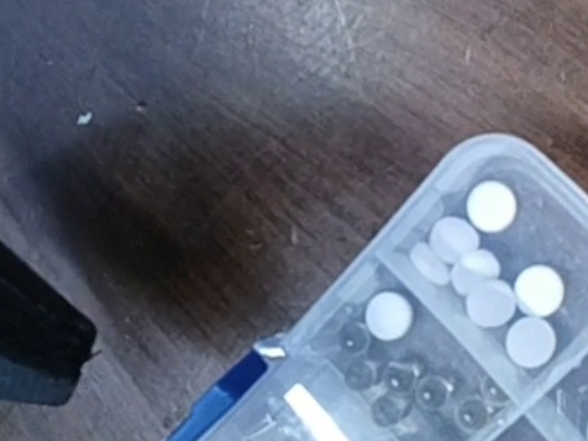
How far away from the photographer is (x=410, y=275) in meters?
0.101

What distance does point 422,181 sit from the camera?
106 mm

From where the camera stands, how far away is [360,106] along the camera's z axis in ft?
0.369

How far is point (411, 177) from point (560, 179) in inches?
1.04

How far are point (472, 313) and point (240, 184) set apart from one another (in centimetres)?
5.3

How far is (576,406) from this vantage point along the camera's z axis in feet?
0.285

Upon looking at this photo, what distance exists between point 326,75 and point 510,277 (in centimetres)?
5.1

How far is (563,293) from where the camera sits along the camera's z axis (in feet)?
0.295

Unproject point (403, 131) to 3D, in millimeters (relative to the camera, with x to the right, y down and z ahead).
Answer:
(20, -16, 108)

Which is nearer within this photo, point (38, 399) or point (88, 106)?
point (38, 399)

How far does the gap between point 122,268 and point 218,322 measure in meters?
0.029

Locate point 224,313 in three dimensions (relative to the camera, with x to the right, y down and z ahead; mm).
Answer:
(-14, 19, 121)

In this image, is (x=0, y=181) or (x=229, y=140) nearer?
(x=229, y=140)

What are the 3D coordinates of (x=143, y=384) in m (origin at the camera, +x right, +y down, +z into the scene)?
(-0.033, 0.037, 0.129)

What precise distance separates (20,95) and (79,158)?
3.4 cm

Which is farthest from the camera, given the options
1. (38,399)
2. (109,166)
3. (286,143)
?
(109,166)

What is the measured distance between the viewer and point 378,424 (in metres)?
0.101

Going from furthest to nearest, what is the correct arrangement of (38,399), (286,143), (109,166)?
(109,166) > (286,143) > (38,399)

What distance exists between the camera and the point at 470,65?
103mm

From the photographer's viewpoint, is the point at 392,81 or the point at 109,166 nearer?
the point at 392,81

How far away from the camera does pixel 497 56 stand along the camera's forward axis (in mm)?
101

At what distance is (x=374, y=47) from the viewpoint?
0.112 meters
